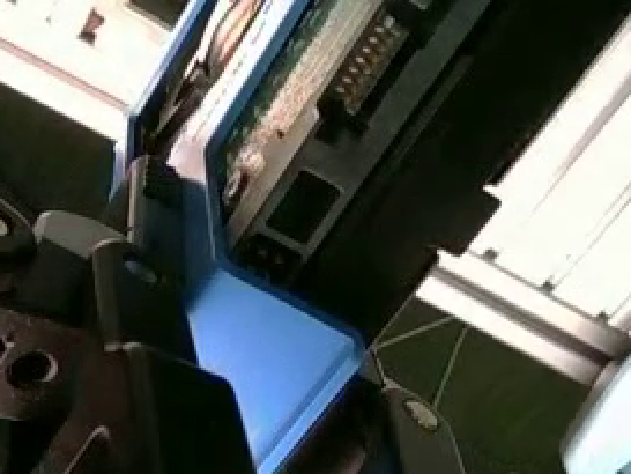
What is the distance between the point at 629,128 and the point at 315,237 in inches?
15.63

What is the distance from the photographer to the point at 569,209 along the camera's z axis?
19.96 inches

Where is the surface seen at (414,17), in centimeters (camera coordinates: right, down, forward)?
(1.2, -2.8, 12.4)

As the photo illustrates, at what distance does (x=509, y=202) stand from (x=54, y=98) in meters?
0.239

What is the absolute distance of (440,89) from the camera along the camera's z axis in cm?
12.3

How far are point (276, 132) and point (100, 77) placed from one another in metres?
0.321

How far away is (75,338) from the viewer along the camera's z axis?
0.108 m

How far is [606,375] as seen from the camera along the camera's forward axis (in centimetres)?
53.1

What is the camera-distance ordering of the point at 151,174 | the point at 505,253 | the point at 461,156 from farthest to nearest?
the point at 505,253
the point at 151,174
the point at 461,156

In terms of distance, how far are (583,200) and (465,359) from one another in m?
1.100

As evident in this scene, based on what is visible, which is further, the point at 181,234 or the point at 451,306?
the point at 451,306

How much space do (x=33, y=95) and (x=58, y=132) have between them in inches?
35.45

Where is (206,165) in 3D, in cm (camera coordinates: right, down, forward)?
(-1.9, -1.2, 15.6)

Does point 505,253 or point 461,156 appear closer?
point 461,156

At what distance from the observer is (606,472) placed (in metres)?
0.543

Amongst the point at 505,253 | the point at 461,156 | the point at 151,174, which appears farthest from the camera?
the point at 505,253

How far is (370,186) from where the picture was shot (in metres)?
0.127

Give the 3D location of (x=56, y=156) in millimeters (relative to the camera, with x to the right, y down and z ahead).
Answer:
(-379, -120, 1315)

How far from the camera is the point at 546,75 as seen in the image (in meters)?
0.122

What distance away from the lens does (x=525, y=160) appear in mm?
491

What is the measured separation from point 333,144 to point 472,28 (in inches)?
0.88

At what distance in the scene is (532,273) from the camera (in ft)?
1.707
